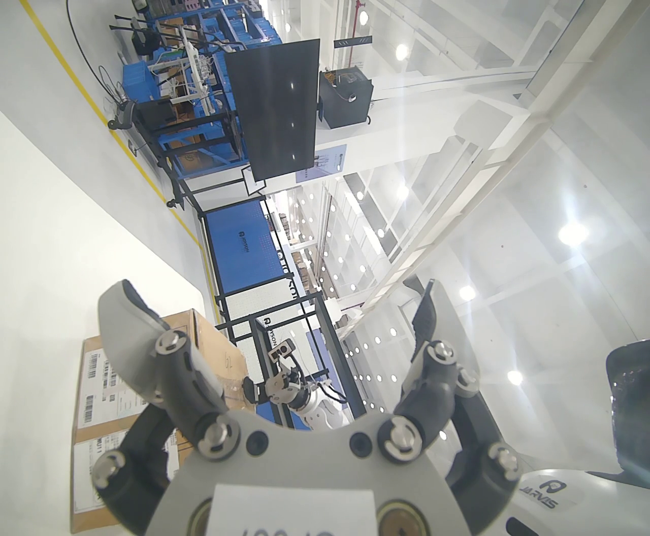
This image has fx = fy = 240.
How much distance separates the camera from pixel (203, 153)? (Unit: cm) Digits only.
313.3
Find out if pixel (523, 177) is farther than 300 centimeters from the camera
Yes
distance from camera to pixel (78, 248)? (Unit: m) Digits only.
0.375
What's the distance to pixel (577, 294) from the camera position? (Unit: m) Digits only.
4.367
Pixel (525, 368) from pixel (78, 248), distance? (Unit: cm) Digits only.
777.9
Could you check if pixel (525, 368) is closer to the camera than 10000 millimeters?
Yes
